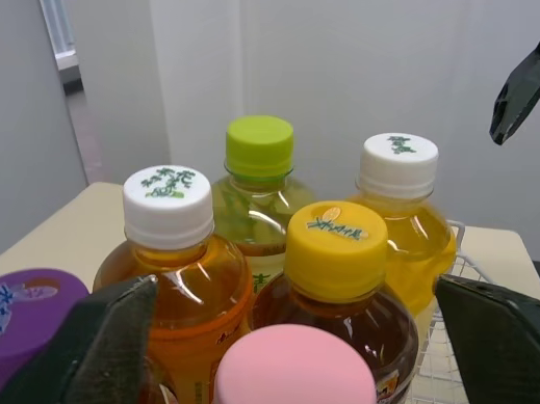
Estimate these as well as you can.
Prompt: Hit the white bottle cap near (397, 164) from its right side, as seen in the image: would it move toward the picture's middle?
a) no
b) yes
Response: b)

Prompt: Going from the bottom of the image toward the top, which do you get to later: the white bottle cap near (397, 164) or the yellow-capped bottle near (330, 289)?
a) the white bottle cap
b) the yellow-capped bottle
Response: a)

